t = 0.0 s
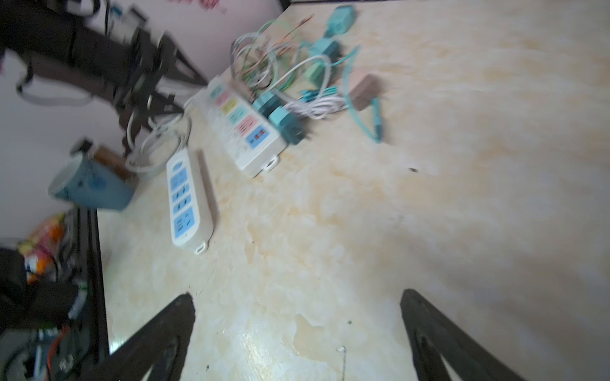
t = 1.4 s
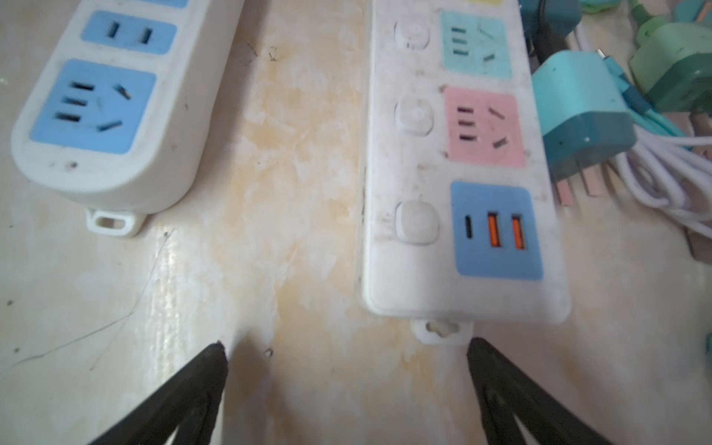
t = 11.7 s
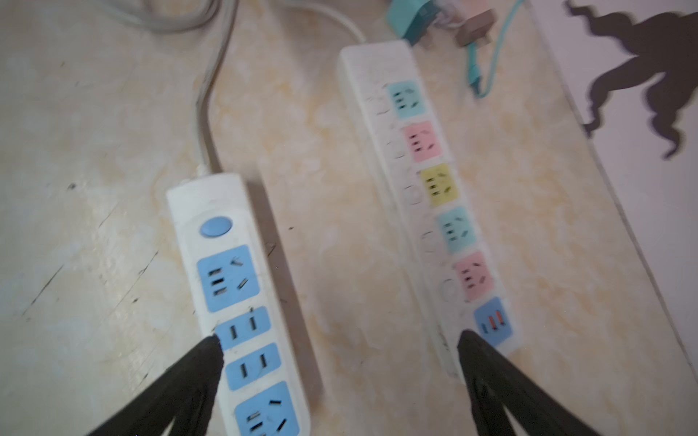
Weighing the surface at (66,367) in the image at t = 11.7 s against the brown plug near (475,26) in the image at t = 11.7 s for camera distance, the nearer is the surface at (66,367) in the image at t = 11.7 s.
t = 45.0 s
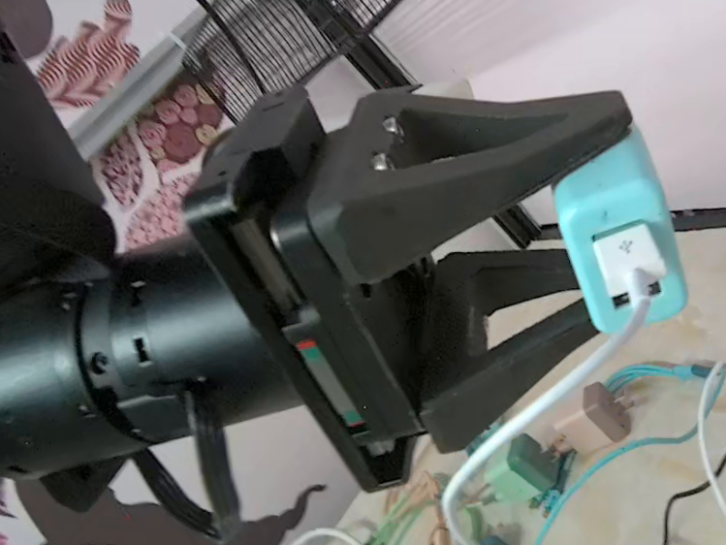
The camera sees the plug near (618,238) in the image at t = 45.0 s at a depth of 0.142 meters.
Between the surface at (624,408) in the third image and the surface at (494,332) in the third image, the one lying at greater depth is the surface at (624,408) in the third image.
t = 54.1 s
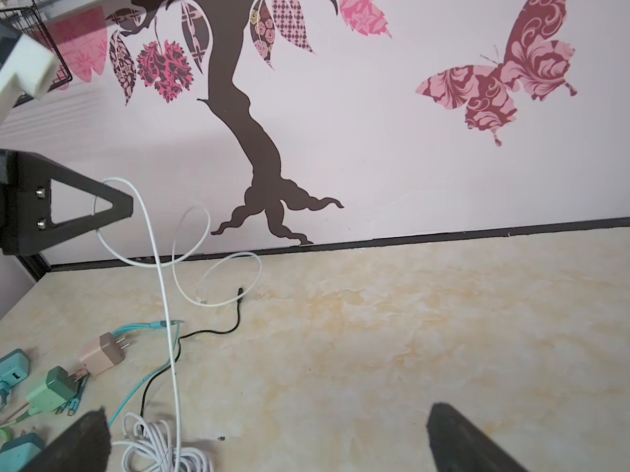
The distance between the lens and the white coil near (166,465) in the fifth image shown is 0.309 meters.
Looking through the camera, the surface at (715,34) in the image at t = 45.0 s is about 0.454 meters away.
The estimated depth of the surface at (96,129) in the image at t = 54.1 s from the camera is 0.521 meters.
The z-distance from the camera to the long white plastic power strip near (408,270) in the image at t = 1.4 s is 0.083 meters.
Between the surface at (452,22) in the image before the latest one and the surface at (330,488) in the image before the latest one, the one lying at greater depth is the surface at (330,488) in the image before the latest one.
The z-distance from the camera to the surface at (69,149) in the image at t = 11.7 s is 0.178 meters.
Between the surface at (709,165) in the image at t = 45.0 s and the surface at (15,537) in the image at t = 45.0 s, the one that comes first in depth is the surface at (709,165) in the image at t = 45.0 s.
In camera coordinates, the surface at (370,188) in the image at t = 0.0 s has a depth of 0.246 meters.
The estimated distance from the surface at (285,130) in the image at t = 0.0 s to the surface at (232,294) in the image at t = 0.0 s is 0.210 meters.
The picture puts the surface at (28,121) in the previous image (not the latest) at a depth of 0.201 meters.
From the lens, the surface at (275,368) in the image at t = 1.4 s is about 0.102 meters away.
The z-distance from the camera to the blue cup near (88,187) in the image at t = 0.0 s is 0.380 meters.
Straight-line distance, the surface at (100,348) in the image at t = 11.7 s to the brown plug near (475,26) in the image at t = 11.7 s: 0.451 meters.
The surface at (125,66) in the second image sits 0.097 meters from the camera.
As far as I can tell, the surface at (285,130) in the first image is 0.308 meters from the camera.
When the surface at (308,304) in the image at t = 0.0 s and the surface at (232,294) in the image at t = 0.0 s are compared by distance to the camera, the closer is the surface at (308,304) in the image at t = 0.0 s.
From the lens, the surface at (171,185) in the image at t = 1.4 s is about 0.104 meters away.
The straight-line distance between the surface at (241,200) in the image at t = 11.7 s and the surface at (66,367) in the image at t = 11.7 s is 0.147 meters.
